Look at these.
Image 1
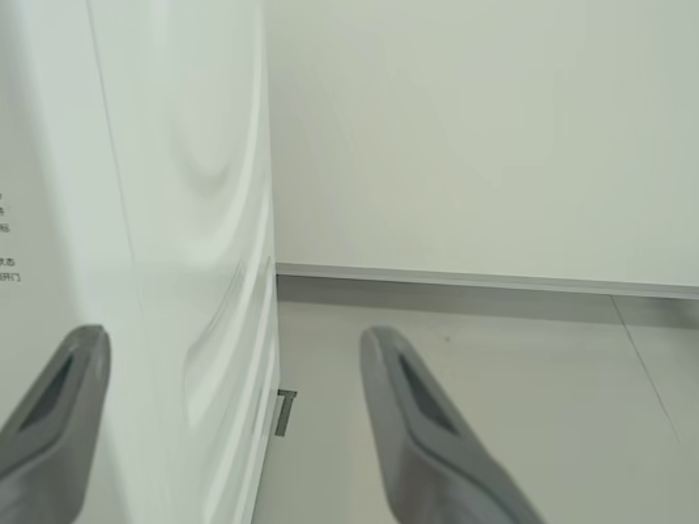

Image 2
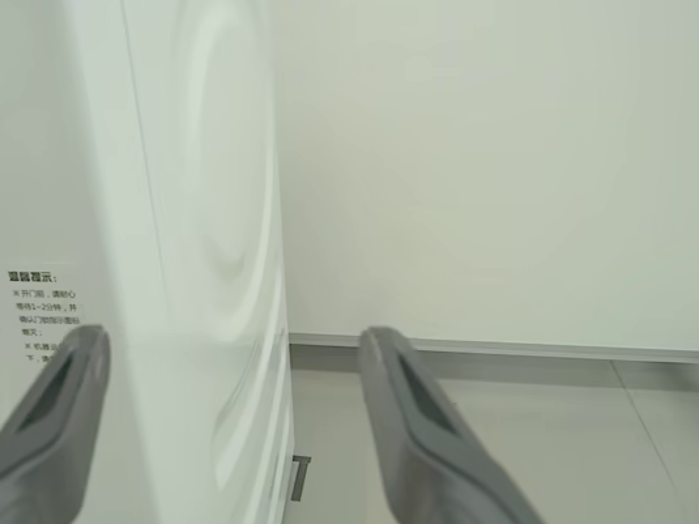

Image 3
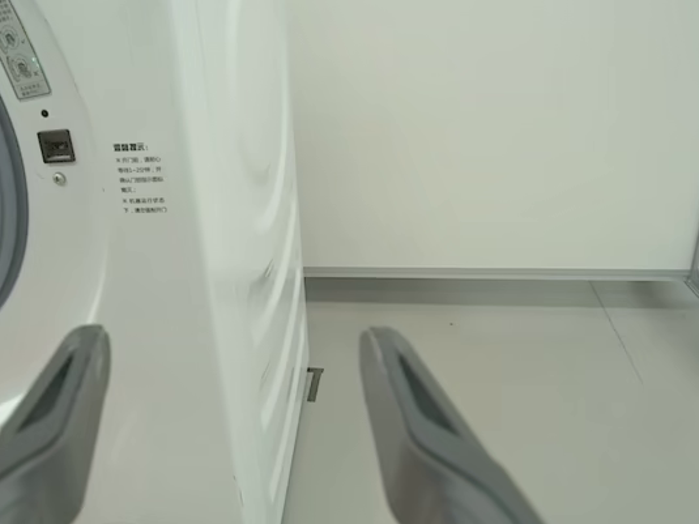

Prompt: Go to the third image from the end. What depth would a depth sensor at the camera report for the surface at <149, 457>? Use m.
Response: approx. 0.301 m

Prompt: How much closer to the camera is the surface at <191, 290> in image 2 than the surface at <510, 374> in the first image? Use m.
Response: 0.527 m

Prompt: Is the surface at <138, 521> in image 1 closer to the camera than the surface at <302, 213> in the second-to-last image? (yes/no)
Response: yes

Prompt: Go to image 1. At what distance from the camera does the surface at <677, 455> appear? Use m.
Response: approx. 0.769 m

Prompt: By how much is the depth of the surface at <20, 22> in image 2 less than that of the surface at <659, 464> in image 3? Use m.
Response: 0.597 m

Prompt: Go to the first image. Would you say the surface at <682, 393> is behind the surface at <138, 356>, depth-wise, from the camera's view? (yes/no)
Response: yes

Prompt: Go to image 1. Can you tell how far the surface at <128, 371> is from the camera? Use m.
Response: approx. 0.270 m

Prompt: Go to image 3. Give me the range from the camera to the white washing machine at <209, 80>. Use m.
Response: approx. 0.427 m

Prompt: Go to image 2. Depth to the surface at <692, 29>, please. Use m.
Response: approx. 0.819 m

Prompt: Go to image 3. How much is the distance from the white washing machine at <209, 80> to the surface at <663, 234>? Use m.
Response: approx. 0.850 m

